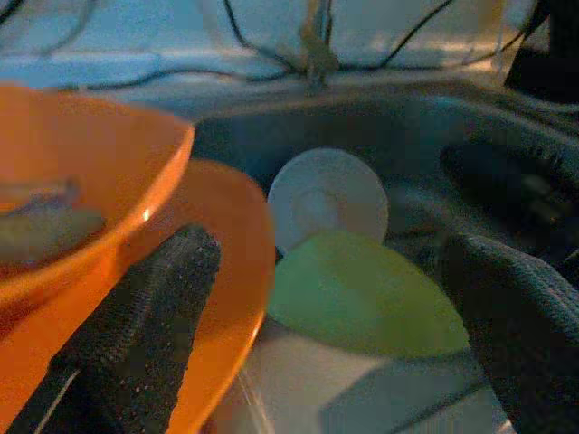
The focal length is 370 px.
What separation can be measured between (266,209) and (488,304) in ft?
0.47

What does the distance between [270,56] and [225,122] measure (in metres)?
0.14

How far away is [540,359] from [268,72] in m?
0.51

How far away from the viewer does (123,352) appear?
0.189 ft

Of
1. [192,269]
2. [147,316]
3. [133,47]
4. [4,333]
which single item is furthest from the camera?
[133,47]

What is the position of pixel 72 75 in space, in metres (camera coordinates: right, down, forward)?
(-0.253, -0.163, 0.417)

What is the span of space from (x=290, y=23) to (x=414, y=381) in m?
0.49

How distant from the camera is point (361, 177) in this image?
50.5 cm

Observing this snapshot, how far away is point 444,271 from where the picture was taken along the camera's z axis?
3.97 inches

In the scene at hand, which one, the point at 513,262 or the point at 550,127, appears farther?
the point at 550,127

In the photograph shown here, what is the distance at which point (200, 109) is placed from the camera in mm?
414

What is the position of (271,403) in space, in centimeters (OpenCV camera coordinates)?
(-0.9, 7.5, 14.8)

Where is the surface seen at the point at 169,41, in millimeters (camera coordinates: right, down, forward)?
(-154, -219, 451)

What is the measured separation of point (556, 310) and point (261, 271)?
126 mm

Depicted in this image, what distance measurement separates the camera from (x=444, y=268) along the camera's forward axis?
101 millimetres

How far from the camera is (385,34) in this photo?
583 mm

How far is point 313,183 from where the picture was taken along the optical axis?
0.50 meters

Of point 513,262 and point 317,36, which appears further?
point 317,36

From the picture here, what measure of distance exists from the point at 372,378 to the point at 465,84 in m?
0.56

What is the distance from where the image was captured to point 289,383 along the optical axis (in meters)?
0.15

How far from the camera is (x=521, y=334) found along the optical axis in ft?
0.23

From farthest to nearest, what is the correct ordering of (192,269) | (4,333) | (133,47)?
(133,47) > (4,333) > (192,269)

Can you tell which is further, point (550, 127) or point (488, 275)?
point (550, 127)
